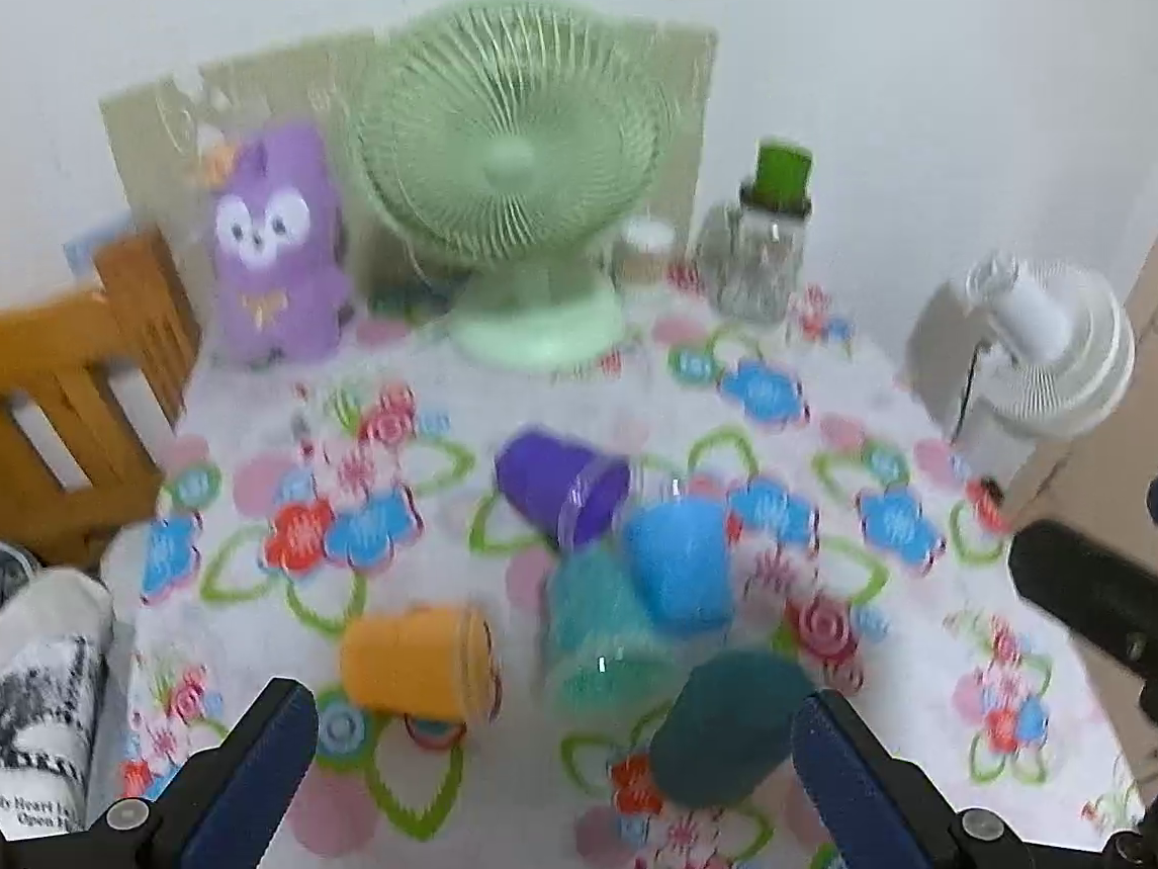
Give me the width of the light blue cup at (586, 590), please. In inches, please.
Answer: approximately 2.5 in
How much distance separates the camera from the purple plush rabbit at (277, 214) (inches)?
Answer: approximately 18.3 in
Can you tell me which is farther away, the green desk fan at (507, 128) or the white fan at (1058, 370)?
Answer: the white fan
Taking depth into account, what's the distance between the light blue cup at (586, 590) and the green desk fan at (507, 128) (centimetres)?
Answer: approximately 28.8 cm
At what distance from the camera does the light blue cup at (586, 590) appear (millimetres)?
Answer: approximately 349 mm
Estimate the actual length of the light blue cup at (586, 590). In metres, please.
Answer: approximately 0.098 m
